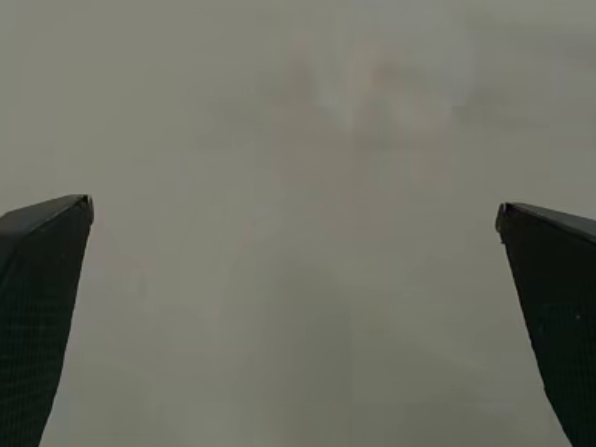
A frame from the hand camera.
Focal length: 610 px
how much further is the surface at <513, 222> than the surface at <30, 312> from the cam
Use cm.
Something like 2.7 cm.

